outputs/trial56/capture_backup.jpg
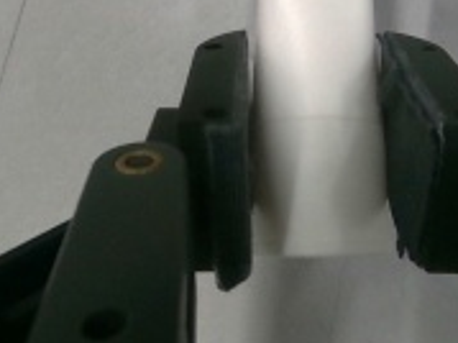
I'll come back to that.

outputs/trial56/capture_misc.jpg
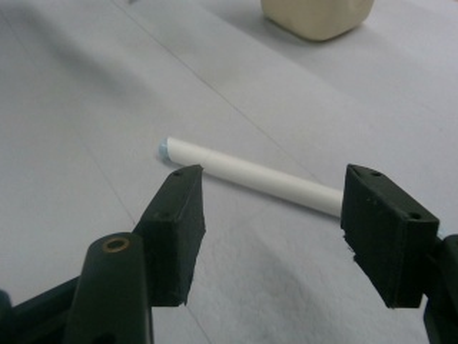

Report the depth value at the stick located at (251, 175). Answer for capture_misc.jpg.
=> 161 mm.
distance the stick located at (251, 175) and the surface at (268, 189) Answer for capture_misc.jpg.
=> 12 mm.
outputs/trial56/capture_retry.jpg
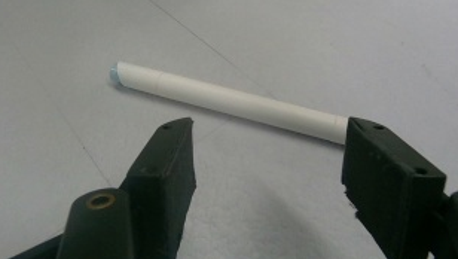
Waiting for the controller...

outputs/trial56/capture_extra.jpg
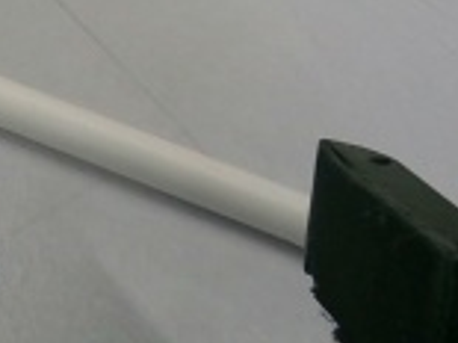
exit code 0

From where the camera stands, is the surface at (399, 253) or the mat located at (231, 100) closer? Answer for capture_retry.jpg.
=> The surface at (399, 253).
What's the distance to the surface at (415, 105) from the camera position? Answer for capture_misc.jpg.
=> 211 mm.
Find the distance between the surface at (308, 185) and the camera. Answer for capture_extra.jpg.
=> 185 mm.
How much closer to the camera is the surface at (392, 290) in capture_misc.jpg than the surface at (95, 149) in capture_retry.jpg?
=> 85 mm.
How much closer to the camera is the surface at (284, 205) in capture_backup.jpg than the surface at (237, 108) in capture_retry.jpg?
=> 81 mm.
